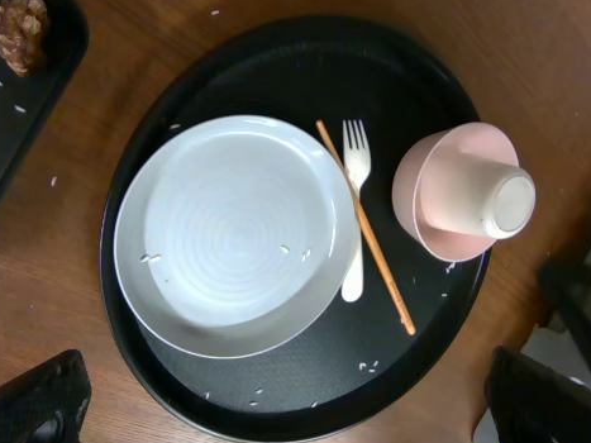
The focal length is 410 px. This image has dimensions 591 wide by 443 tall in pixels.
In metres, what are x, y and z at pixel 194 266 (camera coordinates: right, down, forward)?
(-0.078, 0.035, 0.316)

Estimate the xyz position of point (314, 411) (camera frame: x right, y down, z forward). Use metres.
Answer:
(0.018, 0.185, 0.397)

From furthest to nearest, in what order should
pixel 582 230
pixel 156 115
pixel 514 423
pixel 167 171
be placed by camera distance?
pixel 582 230 > pixel 167 171 > pixel 156 115 > pixel 514 423

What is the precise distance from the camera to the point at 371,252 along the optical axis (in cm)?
38.3

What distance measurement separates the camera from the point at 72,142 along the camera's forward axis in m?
0.266

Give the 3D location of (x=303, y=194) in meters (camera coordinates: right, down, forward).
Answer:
(0.006, -0.022, 0.339)

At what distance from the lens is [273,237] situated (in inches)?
13.29

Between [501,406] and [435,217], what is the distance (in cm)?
27.4

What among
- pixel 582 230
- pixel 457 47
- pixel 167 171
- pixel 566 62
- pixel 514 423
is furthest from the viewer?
pixel 582 230

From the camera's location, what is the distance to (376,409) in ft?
1.345

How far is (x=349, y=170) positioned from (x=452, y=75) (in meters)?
0.122

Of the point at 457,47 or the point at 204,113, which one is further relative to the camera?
the point at 457,47

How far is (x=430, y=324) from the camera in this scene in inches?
17.14

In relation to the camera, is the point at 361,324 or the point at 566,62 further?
the point at 566,62

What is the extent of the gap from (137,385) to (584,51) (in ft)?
1.822

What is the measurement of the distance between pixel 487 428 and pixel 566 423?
52.0cm

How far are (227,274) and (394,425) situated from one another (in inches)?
10.93

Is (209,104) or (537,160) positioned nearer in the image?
(209,104)

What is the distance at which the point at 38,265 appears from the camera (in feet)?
0.896

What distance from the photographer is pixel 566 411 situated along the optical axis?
69mm

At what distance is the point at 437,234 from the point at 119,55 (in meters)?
0.285

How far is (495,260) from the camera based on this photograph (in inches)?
18.15

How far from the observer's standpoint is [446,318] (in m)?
0.436
